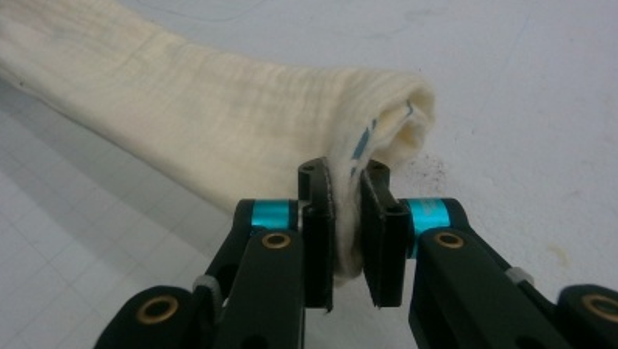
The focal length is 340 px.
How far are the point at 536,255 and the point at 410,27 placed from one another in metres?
0.18

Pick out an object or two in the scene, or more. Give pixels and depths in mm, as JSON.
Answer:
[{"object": "cloth", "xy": [210, 106], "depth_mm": 180}]

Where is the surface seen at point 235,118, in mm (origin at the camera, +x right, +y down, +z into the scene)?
(-38, -29, 174)

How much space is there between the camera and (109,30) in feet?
0.66

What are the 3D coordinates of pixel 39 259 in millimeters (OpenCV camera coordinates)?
(-127, 40, 156)

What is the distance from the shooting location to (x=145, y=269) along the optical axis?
0.484 ft

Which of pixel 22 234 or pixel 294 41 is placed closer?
pixel 22 234

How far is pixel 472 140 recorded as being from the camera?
0.569 ft

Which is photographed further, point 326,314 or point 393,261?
point 326,314

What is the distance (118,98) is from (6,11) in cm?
10.3

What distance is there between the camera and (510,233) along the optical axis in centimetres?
14.0

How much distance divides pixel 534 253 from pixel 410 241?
8.6 centimetres

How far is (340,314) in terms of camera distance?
127mm

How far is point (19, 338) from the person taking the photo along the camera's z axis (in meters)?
0.13

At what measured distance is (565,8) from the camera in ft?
0.79

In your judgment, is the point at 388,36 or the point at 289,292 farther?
the point at 388,36

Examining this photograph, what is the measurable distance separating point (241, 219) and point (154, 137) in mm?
117

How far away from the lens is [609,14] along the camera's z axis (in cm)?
23.1
